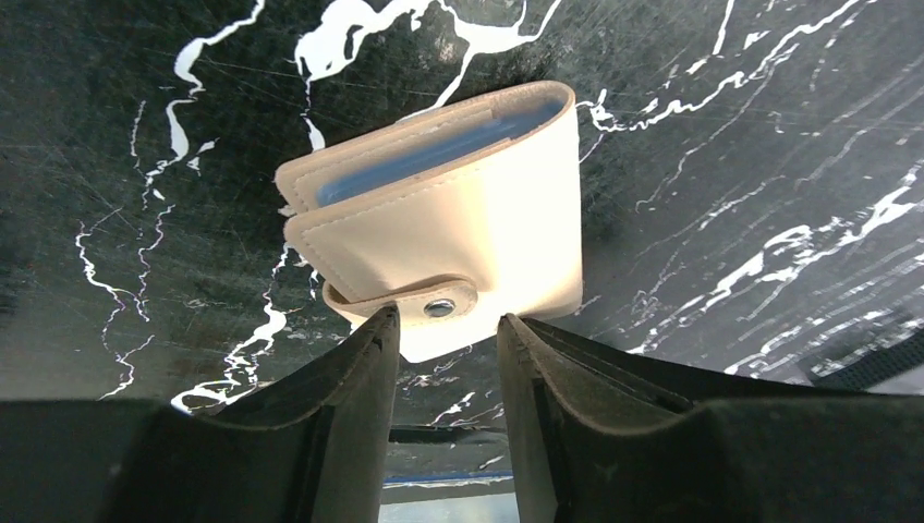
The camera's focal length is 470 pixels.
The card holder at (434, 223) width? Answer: Roughly 76 millimeters
